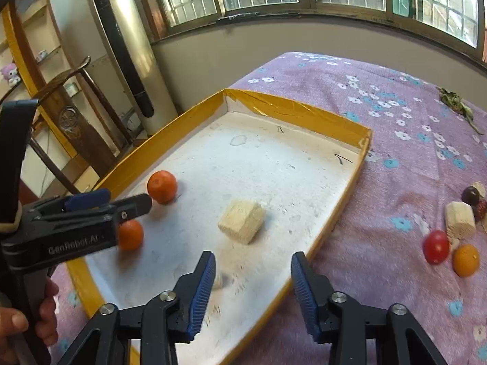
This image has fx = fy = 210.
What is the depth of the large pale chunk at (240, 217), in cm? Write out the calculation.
Real size ≈ 3.2 cm
Edges: (226, 208), (258, 229)
Size in pixels = √((258 - 226)² + (229 - 208)²) = 38 px
Distance = focal length × real size / size in pixels = 210 × 3.2 / 38 = 17.7 cm
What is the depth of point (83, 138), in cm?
62.9
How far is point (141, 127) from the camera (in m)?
1.841
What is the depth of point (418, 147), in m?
0.221
